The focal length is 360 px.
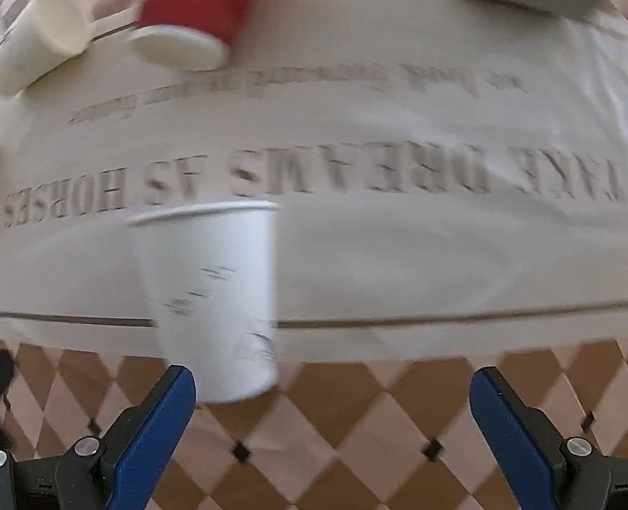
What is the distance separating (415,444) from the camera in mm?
199

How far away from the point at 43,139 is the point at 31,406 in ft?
0.742

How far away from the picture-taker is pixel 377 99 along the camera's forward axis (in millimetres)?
207

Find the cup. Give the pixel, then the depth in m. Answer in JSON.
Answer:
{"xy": [211, 300], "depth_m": 0.150}

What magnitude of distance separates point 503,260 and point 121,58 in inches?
12.14

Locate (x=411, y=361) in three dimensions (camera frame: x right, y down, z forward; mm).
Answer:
(57, 62, 201)

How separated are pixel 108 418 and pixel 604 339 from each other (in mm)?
360

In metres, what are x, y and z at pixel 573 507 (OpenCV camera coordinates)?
(0.049, 0.048, 0.043)

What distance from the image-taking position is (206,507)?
20.9cm

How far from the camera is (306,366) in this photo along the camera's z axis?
0.206 metres

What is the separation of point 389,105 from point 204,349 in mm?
171

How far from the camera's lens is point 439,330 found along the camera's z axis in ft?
0.656

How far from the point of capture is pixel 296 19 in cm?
21.3

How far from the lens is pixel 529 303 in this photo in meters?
0.195

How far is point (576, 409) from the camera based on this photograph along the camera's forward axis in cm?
18.9
